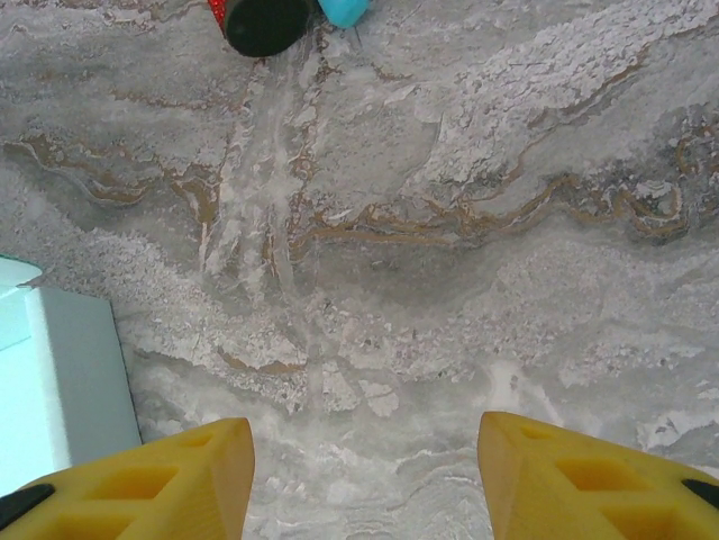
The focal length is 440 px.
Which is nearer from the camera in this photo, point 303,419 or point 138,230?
point 303,419

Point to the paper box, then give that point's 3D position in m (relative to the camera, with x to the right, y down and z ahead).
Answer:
[56,383], at (-0.108, 0.040, 0.154)

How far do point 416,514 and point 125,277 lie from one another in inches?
6.38

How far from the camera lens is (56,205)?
21.8 centimetres

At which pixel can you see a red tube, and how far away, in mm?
(267, 23), 186 mm

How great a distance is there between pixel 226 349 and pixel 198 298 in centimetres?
2.6

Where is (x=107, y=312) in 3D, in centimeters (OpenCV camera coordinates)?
(-11.5, 1.9, 19.7)

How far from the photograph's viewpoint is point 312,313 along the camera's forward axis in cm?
18.1

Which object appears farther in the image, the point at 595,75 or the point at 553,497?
the point at 595,75

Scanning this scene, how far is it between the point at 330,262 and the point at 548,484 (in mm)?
131

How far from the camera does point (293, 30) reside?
0.195m

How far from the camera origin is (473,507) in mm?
156

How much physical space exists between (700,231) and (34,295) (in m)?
0.244

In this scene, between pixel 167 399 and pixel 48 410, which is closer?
pixel 48 410

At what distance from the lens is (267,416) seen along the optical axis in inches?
7.01

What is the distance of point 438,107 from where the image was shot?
18.4cm

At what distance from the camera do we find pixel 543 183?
17.0 centimetres

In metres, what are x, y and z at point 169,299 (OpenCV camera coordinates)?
(-0.086, 0.013, 0.196)

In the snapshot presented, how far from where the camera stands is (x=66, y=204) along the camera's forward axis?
21.7 centimetres

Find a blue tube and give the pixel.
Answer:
(343, 11)
